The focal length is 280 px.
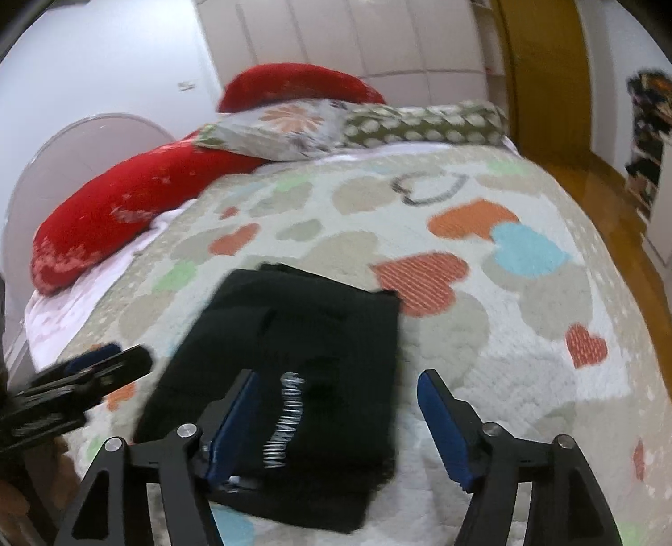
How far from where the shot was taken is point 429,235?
298 mm

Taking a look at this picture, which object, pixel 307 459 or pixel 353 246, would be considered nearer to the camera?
pixel 307 459

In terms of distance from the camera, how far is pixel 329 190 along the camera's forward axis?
46.5 cm

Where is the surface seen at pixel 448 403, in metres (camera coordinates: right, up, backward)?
(0.039, -0.044, -0.081)

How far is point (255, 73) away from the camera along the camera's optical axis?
645 mm

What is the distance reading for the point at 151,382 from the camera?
0.736 ft

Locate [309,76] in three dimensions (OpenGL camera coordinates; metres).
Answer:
(-0.083, 0.635, -0.718)

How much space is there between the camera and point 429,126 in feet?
1.84

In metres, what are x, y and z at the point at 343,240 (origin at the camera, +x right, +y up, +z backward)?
(0.009, 0.040, -0.334)

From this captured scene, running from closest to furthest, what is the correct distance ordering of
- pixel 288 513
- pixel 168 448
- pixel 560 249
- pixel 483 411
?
pixel 168 448 → pixel 288 513 → pixel 483 411 → pixel 560 249

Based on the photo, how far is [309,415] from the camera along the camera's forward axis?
140mm

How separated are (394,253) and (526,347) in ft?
0.54

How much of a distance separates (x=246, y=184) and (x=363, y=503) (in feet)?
2.18

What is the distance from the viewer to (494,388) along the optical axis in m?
0.15

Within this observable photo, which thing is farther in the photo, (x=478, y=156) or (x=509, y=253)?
(x=478, y=156)

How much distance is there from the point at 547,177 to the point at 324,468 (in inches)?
22.67

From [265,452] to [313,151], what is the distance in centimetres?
68.4

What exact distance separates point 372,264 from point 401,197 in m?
0.16

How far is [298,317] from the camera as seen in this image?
18.8cm

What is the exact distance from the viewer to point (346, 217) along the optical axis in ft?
1.25

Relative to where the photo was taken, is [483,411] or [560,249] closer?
[483,411]

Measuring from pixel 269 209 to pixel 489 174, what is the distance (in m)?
0.39

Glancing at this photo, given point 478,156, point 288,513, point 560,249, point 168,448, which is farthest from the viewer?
point 478,156
